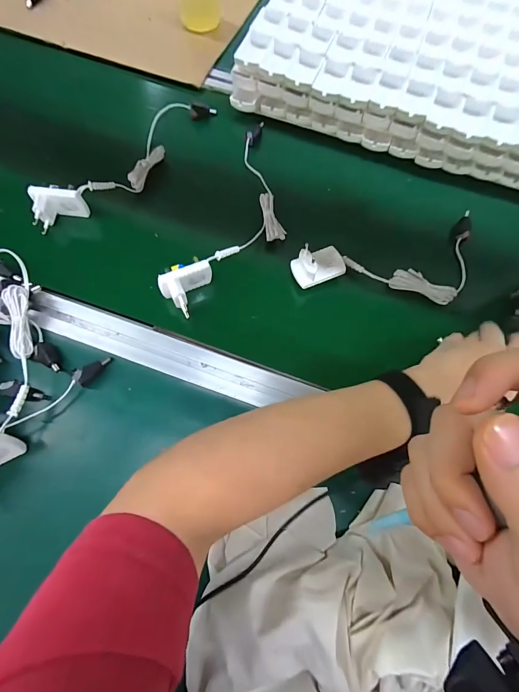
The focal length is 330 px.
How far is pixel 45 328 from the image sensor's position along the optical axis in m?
0.36

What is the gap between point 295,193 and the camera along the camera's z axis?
51.0 centimetres

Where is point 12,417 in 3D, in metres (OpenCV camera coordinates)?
(-0.231, 0.067, 0.305)

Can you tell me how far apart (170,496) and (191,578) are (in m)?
0.04

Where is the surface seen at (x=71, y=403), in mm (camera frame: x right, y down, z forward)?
(-200, 61, 345)

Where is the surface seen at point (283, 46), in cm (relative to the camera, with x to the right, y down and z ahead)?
(3.3, -42.2, 45.9)

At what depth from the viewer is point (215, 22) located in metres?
0.56

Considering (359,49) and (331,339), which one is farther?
(359,49)

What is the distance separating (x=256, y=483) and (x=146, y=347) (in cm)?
20.9

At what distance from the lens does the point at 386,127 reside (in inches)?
17.97

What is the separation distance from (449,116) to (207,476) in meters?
0.54

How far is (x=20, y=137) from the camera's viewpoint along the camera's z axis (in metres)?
0.57

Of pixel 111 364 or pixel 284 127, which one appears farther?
pixel 284 127

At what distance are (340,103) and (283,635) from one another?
0.59m

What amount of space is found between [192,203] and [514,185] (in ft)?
1.48

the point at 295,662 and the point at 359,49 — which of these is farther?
the point at 359,49

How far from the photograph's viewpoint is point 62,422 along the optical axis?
1.137 ft

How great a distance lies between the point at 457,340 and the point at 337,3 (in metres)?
0.56

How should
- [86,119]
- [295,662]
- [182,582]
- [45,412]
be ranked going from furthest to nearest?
[86,119] → [45,412] → [295,662] → [182,582]

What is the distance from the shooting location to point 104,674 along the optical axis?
138mm

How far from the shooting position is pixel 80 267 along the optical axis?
17.81 inches

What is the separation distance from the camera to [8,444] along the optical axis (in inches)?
11.69

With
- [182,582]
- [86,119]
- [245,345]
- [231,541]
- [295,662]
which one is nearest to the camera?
[182,582]
